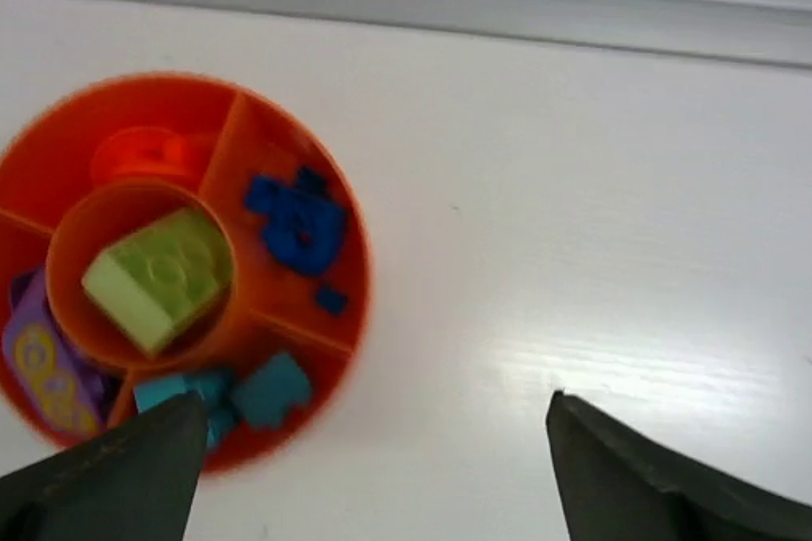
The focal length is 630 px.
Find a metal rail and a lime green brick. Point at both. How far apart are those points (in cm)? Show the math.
Metal rail: pixel (525, 16), depth ≈ 33.0 cm
Lime green brick: pixel (159, 276), depth ≈ 20.8 cm
Difference across the image ≈ 20.7 cm
Depth difference = 33.0 - 20.8 = 12.2 cm
Straight-line distance = √(difference across the image² + depth difference²) = √(20.7² + 12.2²) = 24.0 cm
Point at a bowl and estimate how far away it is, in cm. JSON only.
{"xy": [36, 185], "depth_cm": 23.9}
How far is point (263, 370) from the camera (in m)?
0.261
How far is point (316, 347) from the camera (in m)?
0.244
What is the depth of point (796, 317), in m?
0.328
